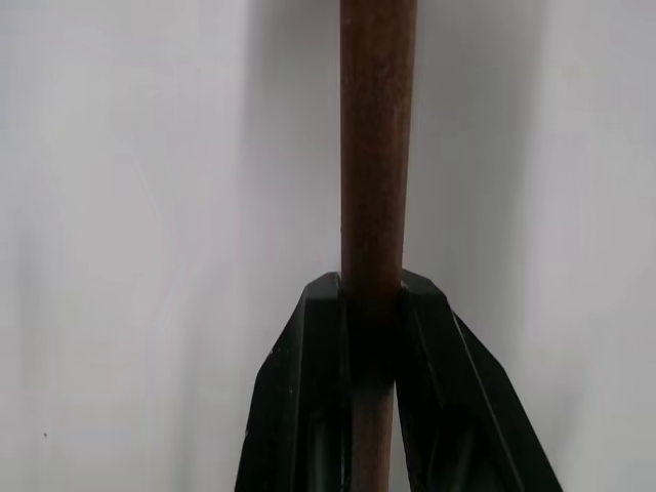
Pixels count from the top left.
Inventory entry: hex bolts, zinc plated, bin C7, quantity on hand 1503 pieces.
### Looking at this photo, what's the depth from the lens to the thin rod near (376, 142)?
About 0.069 m

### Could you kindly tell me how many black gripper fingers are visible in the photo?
Two

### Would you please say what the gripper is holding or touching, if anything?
A brown rod

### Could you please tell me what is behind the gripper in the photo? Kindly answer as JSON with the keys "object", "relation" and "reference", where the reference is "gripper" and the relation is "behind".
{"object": "pale surface", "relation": "behind", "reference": "gripper"}

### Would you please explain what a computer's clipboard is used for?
It temporarily stores copied or cut data so that it can be pasted elsewhere.

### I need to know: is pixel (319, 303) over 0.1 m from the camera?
No

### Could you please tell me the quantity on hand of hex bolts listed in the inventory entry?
1503 pieces

